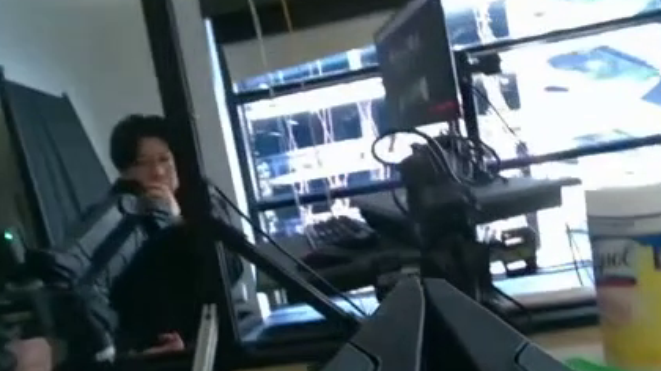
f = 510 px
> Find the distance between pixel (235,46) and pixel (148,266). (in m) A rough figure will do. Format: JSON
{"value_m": 3.0}
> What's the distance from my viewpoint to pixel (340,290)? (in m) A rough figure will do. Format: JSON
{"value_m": 1.1}
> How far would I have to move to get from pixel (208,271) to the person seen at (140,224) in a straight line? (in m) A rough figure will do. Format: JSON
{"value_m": 0.3}
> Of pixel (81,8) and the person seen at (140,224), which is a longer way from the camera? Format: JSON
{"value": "pixel (81,8)"}
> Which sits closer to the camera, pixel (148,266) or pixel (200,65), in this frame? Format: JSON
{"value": "pixel (148,266)"}
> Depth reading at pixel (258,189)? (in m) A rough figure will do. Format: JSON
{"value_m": 3.8}
